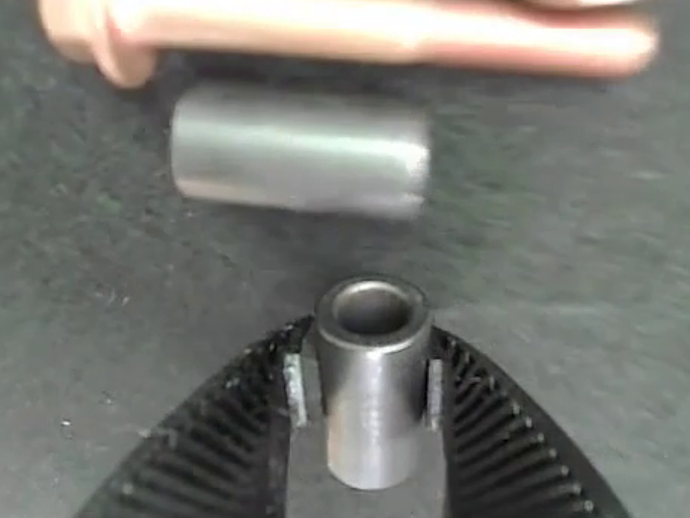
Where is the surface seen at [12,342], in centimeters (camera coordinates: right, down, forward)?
(-7.4, 1.8, 15.8)

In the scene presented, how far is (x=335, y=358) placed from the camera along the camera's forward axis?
0.12 meters

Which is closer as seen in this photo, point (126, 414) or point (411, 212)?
point (411, 212)

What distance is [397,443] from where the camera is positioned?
127 mm

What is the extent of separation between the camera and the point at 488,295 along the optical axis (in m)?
0.13

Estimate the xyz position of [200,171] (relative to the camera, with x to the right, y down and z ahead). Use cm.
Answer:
(-2.3, -1.4, 11.0)

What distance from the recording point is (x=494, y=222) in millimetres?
120

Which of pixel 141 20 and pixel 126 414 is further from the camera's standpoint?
pixel 126 414

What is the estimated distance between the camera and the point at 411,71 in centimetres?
10.7

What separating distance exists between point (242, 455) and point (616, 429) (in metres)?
0.09

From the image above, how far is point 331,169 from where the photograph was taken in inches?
4.20

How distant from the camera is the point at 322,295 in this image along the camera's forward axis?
0.12 metres

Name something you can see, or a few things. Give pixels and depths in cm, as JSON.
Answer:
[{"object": "sleeve", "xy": [373, 384], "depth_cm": 11.7}]

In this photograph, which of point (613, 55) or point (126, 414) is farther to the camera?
point (126, 414)

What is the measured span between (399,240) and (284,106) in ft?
0.11

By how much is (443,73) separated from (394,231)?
0.104 ft

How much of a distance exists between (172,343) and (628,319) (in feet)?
0.31

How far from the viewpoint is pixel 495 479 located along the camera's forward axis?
93 millimetres
